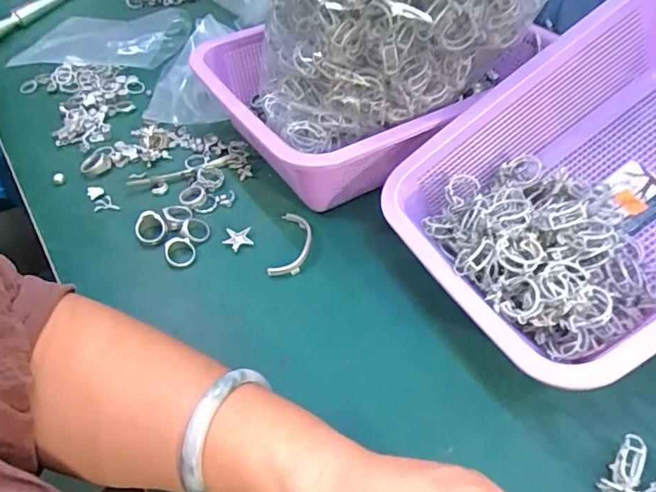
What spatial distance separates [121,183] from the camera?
450 millimetres

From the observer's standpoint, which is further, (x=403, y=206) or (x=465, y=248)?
(x=403, y=206)

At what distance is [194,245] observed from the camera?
0.403 meters

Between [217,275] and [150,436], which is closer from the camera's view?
[150,436]

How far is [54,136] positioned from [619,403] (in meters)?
0.523

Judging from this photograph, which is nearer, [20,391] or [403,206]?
[20,391]

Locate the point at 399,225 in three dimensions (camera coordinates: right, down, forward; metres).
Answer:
(0.049, -0.015, 0.360)

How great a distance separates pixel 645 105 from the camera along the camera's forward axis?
40.3cm

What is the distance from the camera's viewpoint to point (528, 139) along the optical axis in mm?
402

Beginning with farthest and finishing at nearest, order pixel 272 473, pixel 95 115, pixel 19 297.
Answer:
pixel 95 115, pixel 19 297, pixel 272 473

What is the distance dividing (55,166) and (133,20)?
28.4 centimetres

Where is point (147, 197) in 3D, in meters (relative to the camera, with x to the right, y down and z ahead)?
(-0.160, -0.043, 0.440)

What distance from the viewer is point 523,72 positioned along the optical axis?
1.221 feet

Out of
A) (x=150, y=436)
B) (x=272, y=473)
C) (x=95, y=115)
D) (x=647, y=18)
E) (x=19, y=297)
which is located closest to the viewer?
(x=272, y=473)

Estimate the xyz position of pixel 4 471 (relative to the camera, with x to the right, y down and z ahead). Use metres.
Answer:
(-0.132, 0.093, 0.200)

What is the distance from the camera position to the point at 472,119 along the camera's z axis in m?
0.372

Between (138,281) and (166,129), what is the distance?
18.4 cm

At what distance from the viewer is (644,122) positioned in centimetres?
39.8

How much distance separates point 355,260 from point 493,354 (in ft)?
0.391

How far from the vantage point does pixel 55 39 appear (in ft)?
2.121

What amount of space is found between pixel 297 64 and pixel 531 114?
0.586 feet

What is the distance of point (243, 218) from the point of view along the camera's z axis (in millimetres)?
427
